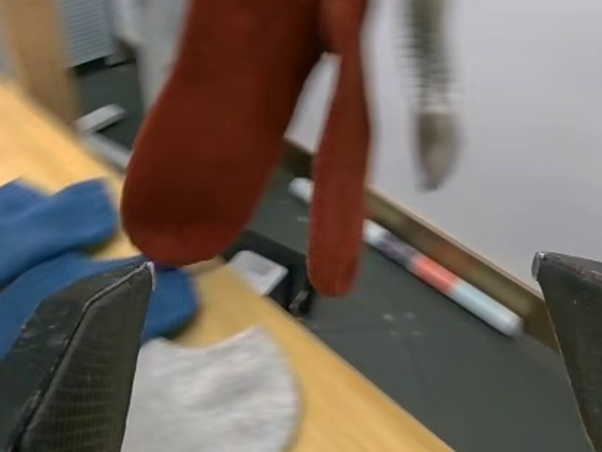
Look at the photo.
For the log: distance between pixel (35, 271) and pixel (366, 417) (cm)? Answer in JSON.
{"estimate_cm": 19.6}
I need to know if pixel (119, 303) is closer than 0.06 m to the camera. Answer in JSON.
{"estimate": false}
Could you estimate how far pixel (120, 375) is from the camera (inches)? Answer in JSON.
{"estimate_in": 3.4}
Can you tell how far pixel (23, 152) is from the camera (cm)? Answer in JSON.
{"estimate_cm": 40.8}
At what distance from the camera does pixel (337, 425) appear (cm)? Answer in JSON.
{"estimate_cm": 28.1}
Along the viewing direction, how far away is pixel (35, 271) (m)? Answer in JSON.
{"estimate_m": 0.313}
